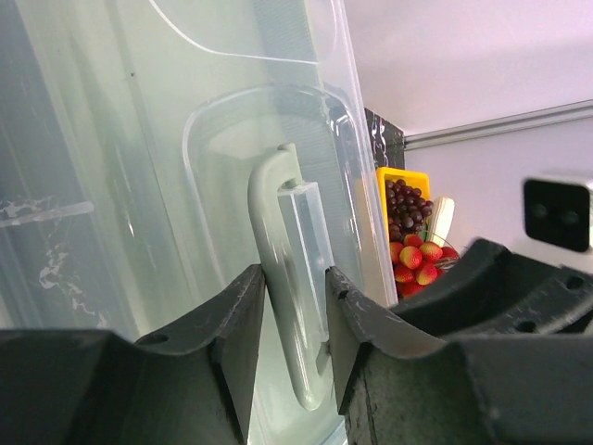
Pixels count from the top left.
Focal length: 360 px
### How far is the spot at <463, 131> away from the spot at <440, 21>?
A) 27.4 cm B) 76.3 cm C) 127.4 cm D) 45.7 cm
D

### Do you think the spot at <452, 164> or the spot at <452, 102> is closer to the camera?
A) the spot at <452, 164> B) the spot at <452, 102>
B

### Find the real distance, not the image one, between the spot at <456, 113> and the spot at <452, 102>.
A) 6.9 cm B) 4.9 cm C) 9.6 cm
A

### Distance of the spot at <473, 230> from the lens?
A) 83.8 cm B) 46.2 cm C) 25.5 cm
A

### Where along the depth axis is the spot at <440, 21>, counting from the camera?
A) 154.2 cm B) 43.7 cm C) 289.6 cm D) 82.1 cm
B

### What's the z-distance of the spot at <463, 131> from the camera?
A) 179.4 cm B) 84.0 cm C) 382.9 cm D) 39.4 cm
B

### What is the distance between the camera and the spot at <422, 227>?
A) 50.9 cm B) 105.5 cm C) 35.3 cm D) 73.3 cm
D

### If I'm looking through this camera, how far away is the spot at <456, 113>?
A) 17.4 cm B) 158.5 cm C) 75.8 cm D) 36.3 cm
C

